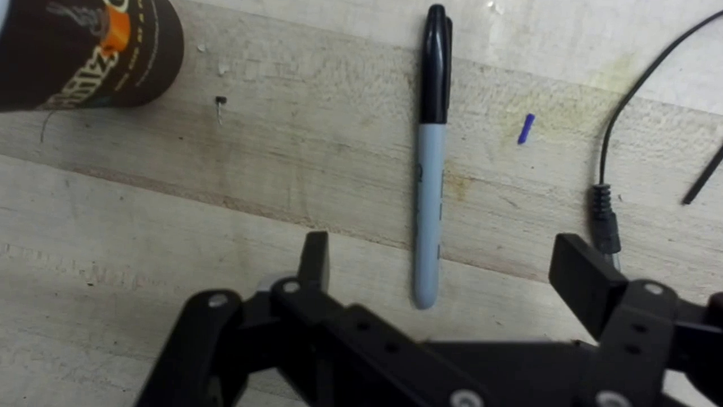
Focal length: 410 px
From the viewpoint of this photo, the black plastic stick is 18.6 cm away.
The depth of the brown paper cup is 11.7 cm.
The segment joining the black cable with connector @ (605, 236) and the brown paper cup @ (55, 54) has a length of 21.6 cm.
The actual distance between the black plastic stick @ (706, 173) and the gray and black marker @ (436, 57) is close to 13.2 cm.
